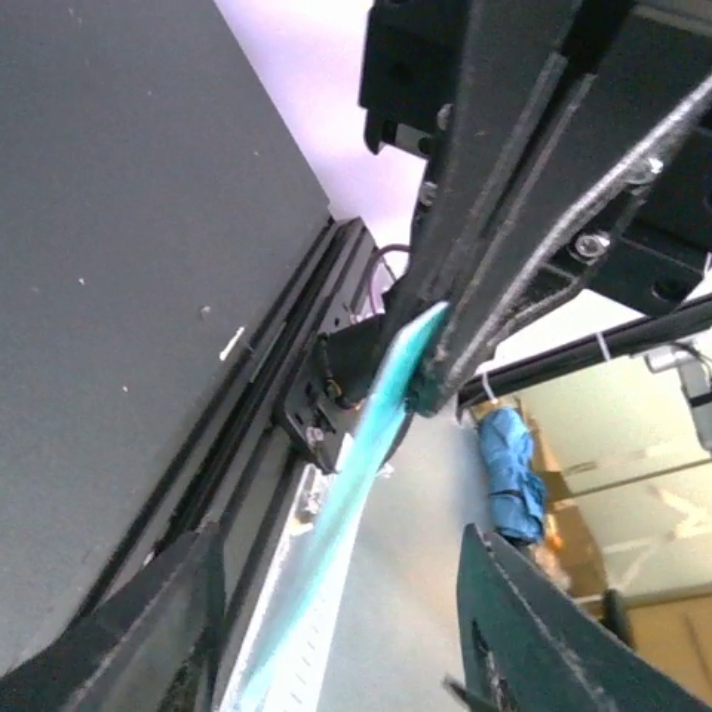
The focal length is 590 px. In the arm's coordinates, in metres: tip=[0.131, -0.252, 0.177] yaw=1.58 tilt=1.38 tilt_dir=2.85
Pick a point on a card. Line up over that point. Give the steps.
Card: pixel (374, 430)
Where the gripper would land: left of the picture
Error right in the picture ~ -0.010 m (measured parallel to the ground, though from here the point appears right of the landing spot)
Error up in the picture ~ 0.016 m
Picture right, in the arm's axes = (cos(yaw), sin(yaw)) = (cos(1.58), sin(1.58)) = (-0.009, 1.000)
Picture up, in the arm's axes = (-sin(yaw), cos(yaw)) = (-1.000, -0.009)
Move = error right * picture right + error up * picture up = -0.010 * (-0.009, 1.000) + 0.016 * (-1.000, -0.009) = (-0.016, -0.010) m
New position = tip + move = (0.131, -0.252) + (-0.016, -0.010) = (0.115, -0.262) m
Length of the move = sqrt((-0.016)**2 + (-0.010)**2) = 0.019 m
Lined up before the move (within 0.02 m)? 0.019 < 0.02, so yes
